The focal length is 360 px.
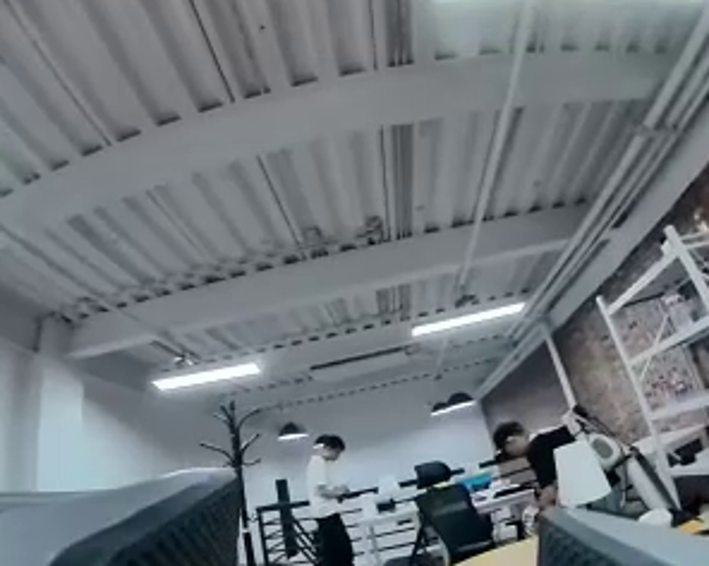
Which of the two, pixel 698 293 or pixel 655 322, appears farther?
pixel 655 322

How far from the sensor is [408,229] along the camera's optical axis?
2.931 metres

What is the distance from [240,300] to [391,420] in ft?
10.069

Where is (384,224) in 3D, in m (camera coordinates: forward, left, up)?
(2.831, -0.234, 0.467)

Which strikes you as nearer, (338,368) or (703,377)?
(703,377)

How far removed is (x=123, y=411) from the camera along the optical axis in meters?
4.020

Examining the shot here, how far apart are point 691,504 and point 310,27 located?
423.0 centimetres

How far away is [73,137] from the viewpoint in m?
1.628

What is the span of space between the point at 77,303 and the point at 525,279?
4.852m

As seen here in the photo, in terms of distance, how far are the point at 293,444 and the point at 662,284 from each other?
15.484ft

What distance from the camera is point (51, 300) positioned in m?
2.817

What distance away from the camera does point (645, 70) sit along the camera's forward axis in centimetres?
154.1

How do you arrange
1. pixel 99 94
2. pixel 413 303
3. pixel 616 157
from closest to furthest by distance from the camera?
pixel 99 94, pixel 616 157, pixel 413 303

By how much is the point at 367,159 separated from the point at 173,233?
57.48 inches

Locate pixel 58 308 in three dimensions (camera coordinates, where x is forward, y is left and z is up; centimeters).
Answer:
(293.5, 282.3, -19.8)

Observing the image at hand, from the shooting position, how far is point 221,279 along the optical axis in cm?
307.1

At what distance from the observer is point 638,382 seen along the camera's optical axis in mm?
2056

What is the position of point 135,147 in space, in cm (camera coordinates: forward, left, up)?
(169.6, 114.3, 71.2)

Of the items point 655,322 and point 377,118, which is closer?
point 377,118

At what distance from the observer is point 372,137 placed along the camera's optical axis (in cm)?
207.6

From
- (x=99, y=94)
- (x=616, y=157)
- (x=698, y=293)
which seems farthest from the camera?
(x=616, y=157)

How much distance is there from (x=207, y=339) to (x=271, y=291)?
164.1cm

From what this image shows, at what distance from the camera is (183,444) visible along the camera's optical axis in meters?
4.869
